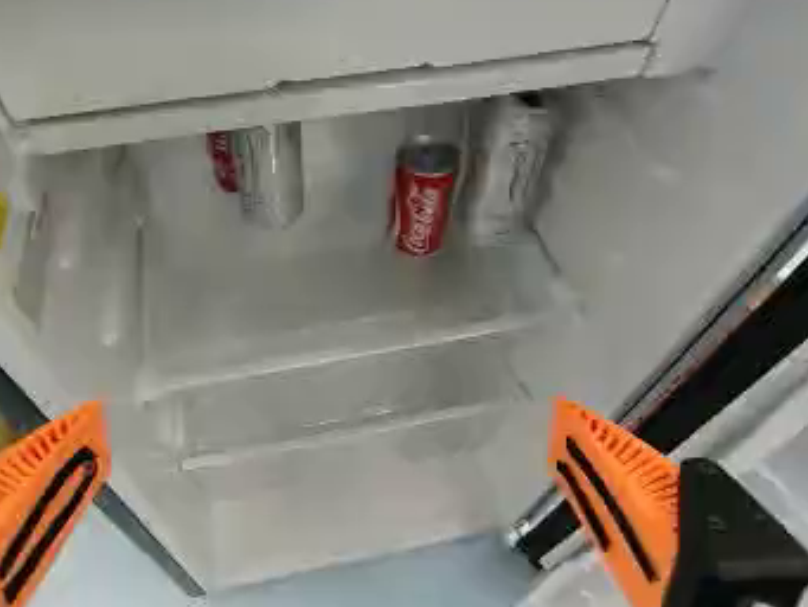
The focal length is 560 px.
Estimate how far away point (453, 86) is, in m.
0.305
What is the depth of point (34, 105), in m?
0.259
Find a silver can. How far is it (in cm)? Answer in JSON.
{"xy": [508, 169], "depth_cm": 47.5}
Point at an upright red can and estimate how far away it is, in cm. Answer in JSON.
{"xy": [420, 202], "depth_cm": 49.6}
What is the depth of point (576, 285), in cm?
50.9
